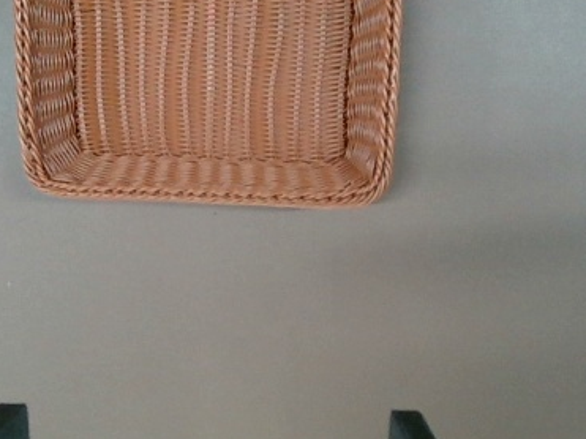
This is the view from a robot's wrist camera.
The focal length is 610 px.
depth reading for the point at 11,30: 0.590m
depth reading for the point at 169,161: 0.611m
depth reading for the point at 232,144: 0.616m
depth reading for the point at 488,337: 0.667m
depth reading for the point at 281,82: 0.604m
